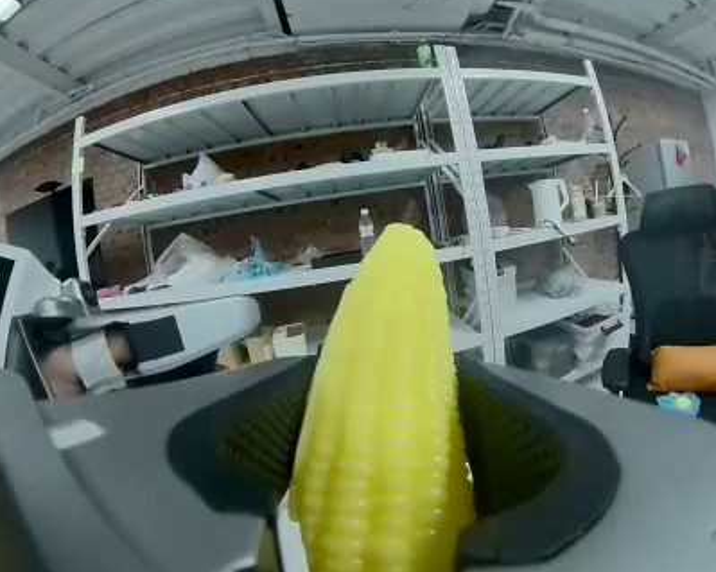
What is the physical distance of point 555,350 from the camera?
1.197 metres

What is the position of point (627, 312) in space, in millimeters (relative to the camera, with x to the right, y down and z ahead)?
(1532, 243, 1155)

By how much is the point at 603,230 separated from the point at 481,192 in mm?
1654

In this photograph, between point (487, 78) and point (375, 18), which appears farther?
point (375, 18)

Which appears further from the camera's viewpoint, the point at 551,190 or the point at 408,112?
the point at 408,112

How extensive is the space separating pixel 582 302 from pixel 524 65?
1.880 meters

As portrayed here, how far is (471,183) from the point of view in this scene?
103.0cm

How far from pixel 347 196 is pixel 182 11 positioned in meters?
1.791

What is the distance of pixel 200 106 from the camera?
3.111 ft

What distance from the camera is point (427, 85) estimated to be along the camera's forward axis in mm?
1053

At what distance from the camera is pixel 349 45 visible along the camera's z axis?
1443 millimetres

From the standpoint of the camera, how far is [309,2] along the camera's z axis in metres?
1.016

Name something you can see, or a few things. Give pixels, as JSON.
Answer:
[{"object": "corn cob", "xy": [384, 456]}]

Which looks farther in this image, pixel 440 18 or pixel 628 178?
pixel 628 178

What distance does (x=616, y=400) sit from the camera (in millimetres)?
63

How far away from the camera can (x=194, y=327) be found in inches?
5.35

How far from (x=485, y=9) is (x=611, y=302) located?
2079 millimetres

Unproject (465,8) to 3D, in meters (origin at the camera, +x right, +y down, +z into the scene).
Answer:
(0.651, -1.731, 1.056)
